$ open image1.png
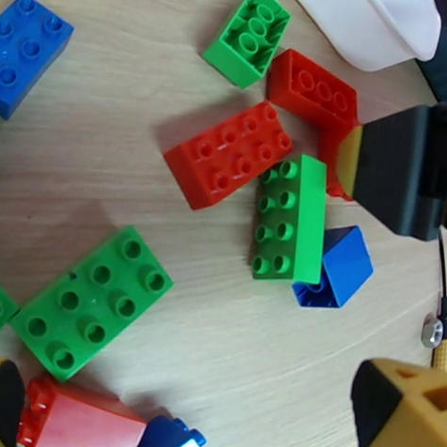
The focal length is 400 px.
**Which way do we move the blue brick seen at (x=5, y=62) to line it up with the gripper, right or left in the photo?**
Right.

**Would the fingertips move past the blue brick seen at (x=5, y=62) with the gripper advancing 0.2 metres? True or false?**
True.

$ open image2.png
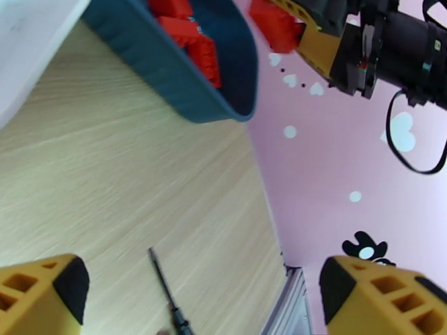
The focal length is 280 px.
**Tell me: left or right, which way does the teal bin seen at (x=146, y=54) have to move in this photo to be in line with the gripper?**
Right.

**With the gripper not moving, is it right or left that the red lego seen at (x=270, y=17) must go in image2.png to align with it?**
Left.

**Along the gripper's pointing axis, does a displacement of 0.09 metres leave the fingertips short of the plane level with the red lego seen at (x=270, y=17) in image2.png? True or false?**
True.

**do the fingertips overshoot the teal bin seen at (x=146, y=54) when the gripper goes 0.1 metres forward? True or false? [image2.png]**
False.

